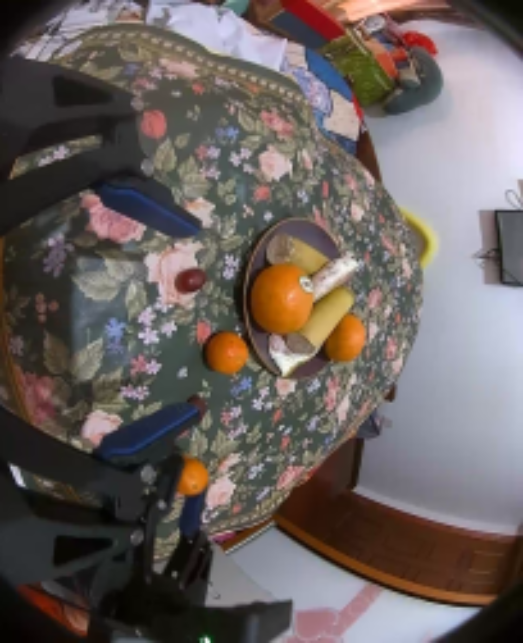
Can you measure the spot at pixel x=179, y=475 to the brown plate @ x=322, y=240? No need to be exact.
About 12 in.
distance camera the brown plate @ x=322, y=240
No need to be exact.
About 12 in.
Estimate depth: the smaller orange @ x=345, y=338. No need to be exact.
About 11 in.
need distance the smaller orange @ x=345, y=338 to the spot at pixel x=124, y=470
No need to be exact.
About 11 in.
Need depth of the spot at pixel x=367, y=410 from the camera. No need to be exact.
About 22 in.
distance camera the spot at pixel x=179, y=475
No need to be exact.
About 6 in.
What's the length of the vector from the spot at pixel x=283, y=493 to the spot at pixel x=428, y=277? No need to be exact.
About 54 in.
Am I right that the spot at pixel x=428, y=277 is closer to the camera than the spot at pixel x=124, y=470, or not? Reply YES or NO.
NO.
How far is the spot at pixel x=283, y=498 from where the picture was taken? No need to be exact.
About 14 in.
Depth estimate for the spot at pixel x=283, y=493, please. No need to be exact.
About 14 in.
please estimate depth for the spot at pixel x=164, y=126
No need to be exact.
About 6 in.
